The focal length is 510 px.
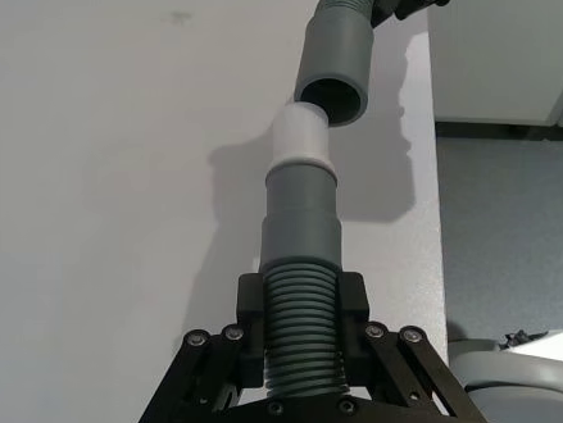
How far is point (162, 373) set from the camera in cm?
27.6

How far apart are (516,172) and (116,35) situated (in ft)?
4.584

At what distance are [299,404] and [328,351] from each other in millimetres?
36

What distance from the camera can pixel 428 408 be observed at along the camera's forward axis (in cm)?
13.2

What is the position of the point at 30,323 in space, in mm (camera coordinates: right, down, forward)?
(-147, 66, 291)

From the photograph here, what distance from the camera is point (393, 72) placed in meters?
0.406

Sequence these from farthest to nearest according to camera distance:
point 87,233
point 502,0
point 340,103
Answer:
point 502,0 > point 87,233 > point 340,103

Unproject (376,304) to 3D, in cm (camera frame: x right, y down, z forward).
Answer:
(5.5, 5.4, 29.0)

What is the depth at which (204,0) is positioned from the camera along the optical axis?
48.5 cm

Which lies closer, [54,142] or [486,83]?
[54,142]

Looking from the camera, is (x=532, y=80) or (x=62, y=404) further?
(x=532, y=80)

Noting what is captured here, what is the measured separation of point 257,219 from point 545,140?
1.581 m

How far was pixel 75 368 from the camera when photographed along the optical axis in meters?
0.276

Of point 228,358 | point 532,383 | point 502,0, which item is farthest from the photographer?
point 502,0

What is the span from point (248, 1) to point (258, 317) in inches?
15.48

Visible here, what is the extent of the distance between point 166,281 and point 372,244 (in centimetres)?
13.0

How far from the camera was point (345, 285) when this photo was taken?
0.169 meters

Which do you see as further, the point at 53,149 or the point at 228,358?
the point at 53,149

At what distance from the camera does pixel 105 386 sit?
27.0 cm

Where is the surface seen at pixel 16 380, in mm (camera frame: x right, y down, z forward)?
(-144, 92, 269)

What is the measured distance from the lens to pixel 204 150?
14.72 inches

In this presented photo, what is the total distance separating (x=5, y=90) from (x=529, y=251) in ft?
4.397

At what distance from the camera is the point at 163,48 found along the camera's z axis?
1.469 ft
